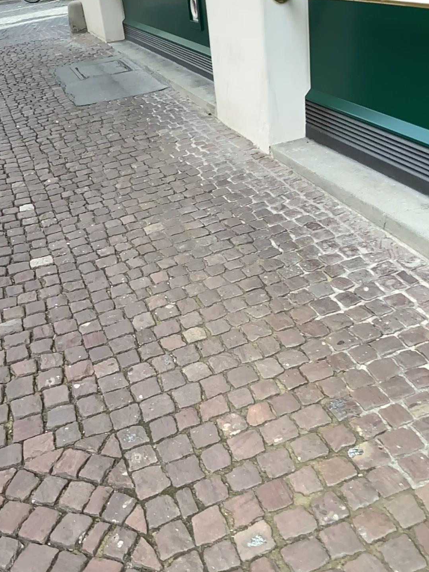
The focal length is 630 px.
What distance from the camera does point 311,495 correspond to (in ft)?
5.97

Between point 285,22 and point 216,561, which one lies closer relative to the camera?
point 216,561

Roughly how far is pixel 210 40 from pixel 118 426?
10.8ft

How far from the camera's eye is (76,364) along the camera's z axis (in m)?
2.51

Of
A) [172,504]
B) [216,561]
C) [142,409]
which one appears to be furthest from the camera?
[142,409]

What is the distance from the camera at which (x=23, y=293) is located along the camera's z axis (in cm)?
304

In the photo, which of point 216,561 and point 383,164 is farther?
point 383,164

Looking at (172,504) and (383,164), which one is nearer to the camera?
(172,504)

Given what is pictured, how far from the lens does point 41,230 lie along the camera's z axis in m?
3.63

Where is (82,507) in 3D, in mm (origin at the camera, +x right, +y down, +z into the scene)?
(-389, 654, 1896)

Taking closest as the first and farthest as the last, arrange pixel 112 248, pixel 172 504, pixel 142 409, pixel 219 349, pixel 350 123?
pixel 172 504, pixel 142 409, pixel 219 349, pixel 112 248, pixel 350 123

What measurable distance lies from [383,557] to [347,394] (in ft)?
2.03

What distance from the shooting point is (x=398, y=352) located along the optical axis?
7.52ft

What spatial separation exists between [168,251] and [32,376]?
1017 mm

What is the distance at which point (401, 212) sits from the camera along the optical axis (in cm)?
305

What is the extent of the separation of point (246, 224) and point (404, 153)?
89 centimetres

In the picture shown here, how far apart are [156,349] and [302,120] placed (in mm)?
2256

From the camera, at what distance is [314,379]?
2236 mm

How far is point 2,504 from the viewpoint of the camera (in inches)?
76.5

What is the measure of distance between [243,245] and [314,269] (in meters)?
0.44

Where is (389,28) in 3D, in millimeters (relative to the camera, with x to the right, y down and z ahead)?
(864, -1274, 3091)

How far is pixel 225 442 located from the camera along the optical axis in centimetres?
205

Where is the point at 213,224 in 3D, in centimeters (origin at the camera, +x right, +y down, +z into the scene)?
(0, -33, 340)
